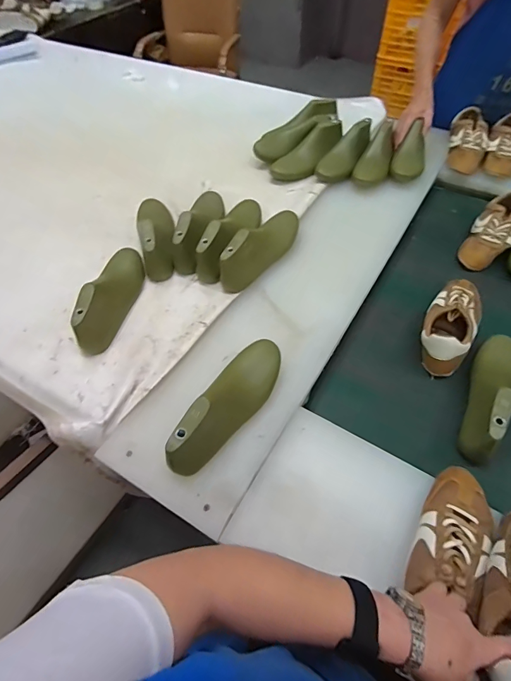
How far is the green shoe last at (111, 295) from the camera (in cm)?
76.3
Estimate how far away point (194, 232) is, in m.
0.841
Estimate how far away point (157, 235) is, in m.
0.834
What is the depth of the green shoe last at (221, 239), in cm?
85.7
